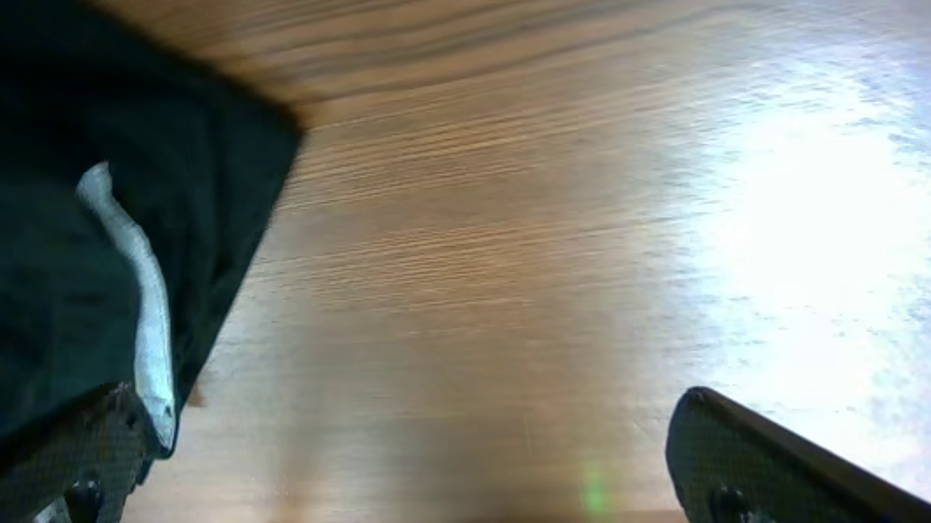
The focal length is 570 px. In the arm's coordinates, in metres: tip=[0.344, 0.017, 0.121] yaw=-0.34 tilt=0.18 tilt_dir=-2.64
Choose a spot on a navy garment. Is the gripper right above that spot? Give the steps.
Navy garment: pixel (9, 86)
Going straight down, the gripper lands at: (451, 108)
Error right in the picture ≈ -0.172 m
Error up in the picture ≈ 0.002 m
Picture right, in the arm's axes = (cos(yaw), sin(yaw)) = (cos(-0.34), sin(-0.34)) = (0.943, -0.333)
Picture up, in the arm's axes = (-sin(yaw), cos(yaw)) = (0.333, 0.943)
Move = error right × picture right + error up × picture up = -0.172 × (0.943, -0.333) + 0.002 × (0.333, 0.943) = (-0.162, 0.059) m
Goal = tip + move = (0.344, 0.017) + (-0.162, 0.059) = (0.182, 0.076) m
Distance to move = √((-0.162)² + 0.059²) = 0.172 m
Lined up (within 0.02 m)? 0.172 ≥ 0.02, so no
